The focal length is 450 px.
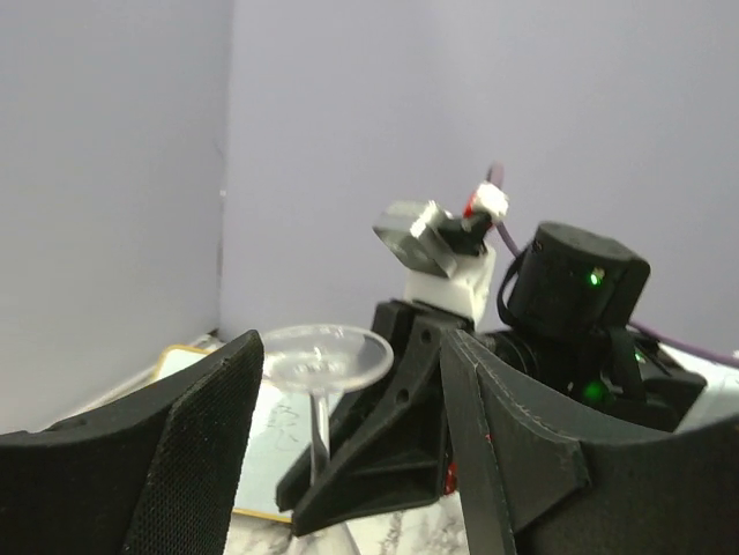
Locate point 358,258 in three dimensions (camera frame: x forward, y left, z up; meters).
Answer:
(0.814, 0.027, 0.045)

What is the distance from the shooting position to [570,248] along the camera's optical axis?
0.857 ft

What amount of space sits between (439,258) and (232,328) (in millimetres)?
857

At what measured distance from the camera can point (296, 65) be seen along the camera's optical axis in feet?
2.400

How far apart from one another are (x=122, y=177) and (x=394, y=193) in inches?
16.29

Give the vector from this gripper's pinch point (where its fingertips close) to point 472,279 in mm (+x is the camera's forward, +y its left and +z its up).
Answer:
(97, -61, 21)

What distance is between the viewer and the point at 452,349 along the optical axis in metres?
0.132

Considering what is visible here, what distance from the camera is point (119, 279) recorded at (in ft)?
2.394

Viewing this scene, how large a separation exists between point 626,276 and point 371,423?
0.172 meters

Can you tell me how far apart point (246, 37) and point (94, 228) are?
396 mm

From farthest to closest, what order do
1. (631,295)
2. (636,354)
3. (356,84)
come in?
(356,84)
(636,354)
(631,295)

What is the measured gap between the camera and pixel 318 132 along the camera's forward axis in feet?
2.487

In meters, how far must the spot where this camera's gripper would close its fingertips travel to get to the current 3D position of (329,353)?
0.076

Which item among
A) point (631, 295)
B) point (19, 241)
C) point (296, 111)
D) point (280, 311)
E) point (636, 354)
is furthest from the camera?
point (280, 311)

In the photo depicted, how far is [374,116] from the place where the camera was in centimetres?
70.8

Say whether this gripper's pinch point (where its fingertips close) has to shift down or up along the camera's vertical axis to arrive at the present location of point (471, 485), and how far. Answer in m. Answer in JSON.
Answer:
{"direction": "down", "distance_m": 0.030}

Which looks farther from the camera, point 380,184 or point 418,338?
point 380,184

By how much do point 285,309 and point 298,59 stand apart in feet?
1.524

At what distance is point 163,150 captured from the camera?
0.719 meters

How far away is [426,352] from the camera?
0.230 m

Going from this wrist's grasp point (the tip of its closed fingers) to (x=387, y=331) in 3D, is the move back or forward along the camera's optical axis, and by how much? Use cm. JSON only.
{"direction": "forward", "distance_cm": 10.8}

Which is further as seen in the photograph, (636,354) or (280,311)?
(280,311)

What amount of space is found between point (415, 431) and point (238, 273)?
0.777 metres

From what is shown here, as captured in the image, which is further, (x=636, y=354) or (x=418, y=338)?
(x=636, y=354)

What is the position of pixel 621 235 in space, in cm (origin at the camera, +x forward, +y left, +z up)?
(62.1, -34.3, 6.7)

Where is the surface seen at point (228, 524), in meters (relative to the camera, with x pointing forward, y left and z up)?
(0.112, 0.036, -0.060)

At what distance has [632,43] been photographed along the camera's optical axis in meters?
0.541
